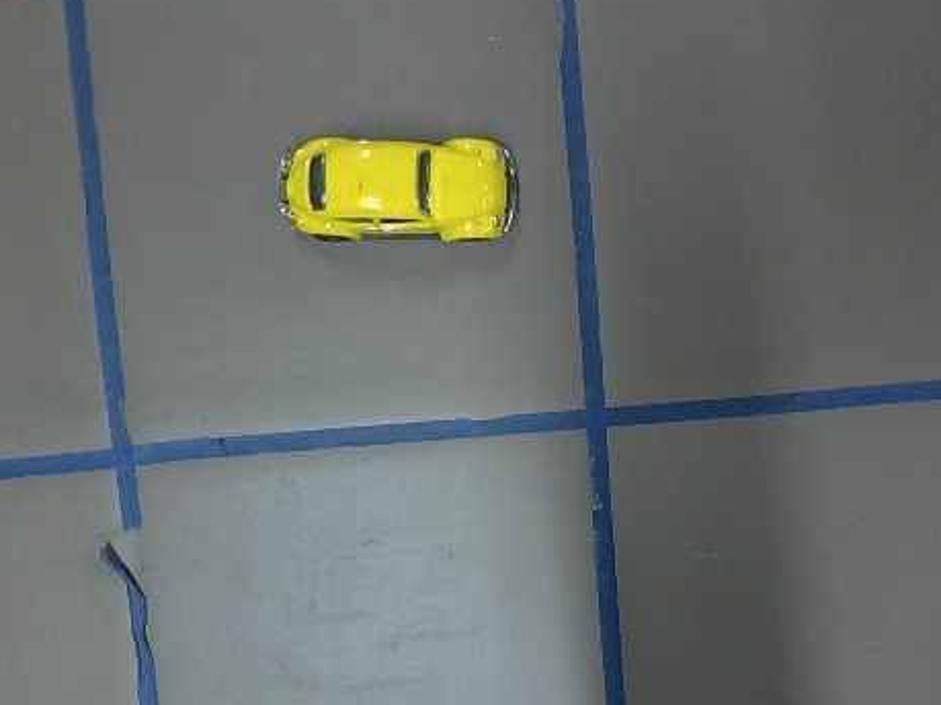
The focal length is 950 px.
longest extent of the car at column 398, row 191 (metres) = 0.11
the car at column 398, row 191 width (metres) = 0.04
